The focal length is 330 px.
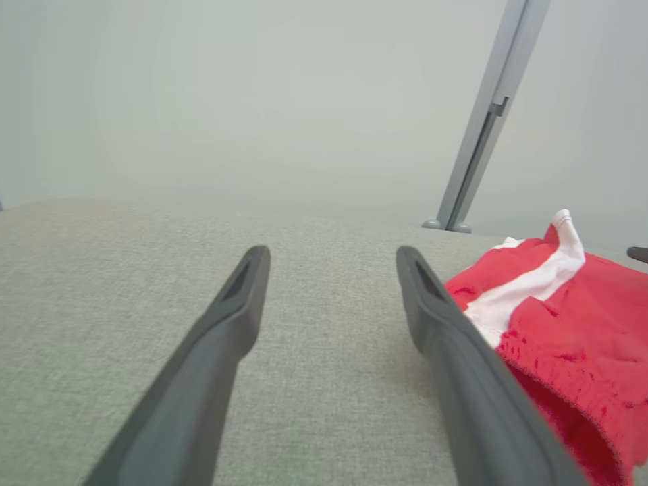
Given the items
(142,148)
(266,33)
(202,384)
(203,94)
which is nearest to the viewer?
(202,384)

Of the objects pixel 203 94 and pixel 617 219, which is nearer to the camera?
pixel 203 94

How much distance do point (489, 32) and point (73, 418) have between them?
27.36 inches

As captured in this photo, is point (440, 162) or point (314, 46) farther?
point (440, 162)

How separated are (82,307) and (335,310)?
0.18m

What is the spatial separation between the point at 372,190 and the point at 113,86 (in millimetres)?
524

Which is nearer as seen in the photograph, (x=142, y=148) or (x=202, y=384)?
(x=202, y=384)

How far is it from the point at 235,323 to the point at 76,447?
0.15 metres

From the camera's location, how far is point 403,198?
696 mm

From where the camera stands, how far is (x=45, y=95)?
0.62m

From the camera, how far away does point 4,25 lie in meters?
0.56

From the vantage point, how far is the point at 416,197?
27.28 inches

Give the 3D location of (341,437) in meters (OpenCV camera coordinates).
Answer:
(0.010, 0.103, 0.177)

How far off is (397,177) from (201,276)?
49.6 centimetres

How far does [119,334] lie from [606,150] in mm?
840

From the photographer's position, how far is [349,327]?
0.24m

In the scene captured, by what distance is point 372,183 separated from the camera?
26.88 inches

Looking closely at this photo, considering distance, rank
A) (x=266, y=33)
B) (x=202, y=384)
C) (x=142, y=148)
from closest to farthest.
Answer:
1. (x=202, y=384)
2. (x=266, y=33)
3. (x=142, y=148)

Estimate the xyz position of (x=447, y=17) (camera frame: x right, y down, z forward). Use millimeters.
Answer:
(203, -370, 515)

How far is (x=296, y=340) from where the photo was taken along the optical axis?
8.99 inches

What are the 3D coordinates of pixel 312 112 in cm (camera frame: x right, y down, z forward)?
(-2.2, -24.4, 61.2)

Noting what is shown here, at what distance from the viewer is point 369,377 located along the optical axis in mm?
208

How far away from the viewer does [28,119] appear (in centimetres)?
65.0
